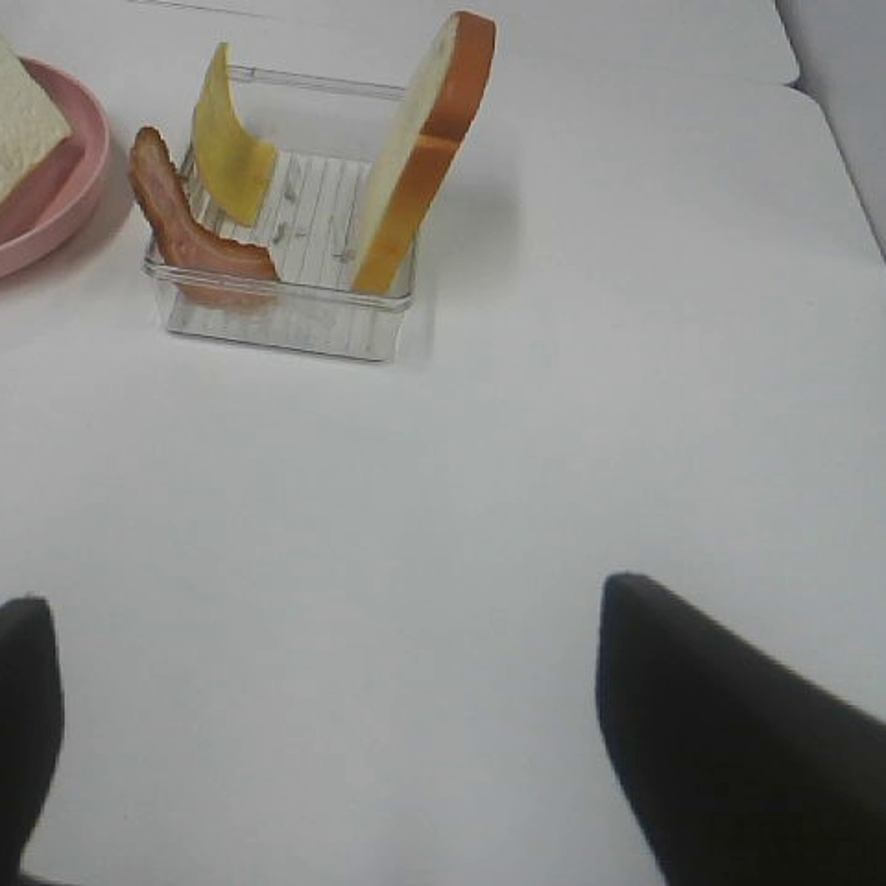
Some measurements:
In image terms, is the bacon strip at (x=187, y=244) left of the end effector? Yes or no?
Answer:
Yes.
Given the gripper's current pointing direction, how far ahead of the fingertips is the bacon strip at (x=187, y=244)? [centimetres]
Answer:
36 cm.
